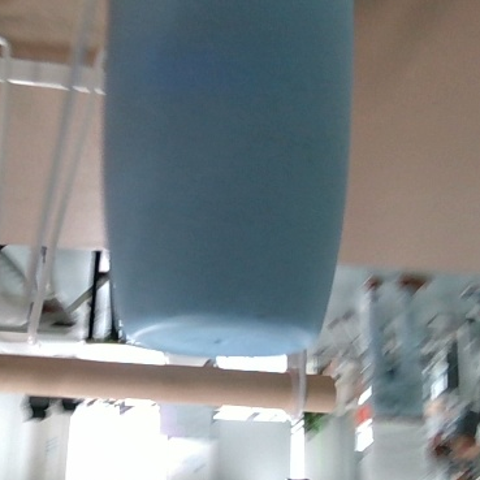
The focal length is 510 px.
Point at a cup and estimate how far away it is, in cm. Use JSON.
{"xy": [224, 161], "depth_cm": 11.9}
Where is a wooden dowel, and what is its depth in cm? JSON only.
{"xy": [11, 370], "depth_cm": 16.7}
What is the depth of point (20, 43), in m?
0.27
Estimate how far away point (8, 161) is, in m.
0.40
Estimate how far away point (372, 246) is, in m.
0.54
